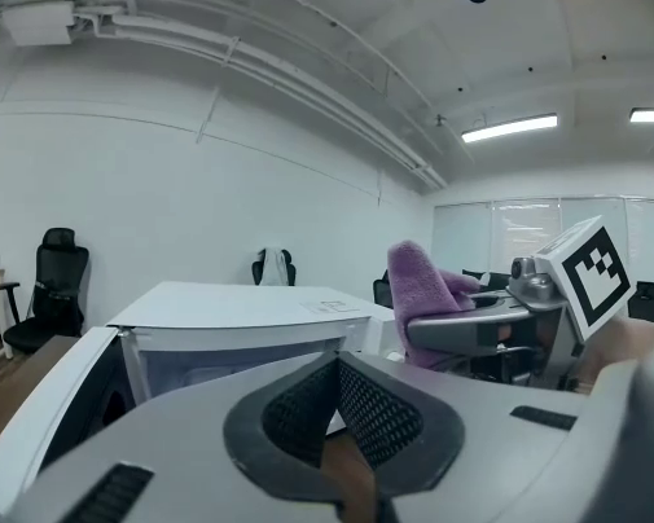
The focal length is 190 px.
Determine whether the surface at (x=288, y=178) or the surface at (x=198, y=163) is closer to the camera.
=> I'd say the surface at (x=198, y=163).
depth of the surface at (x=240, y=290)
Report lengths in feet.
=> Somewhere near 1.3 ft.
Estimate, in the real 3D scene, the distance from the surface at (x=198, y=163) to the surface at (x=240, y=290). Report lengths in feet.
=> roughly 6.0 ft
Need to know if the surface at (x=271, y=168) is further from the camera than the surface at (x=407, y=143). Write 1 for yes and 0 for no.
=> 0
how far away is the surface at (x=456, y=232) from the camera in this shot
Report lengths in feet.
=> 10.5 ft, roughly.
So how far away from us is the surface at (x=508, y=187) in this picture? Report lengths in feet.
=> About 8.1 ft.
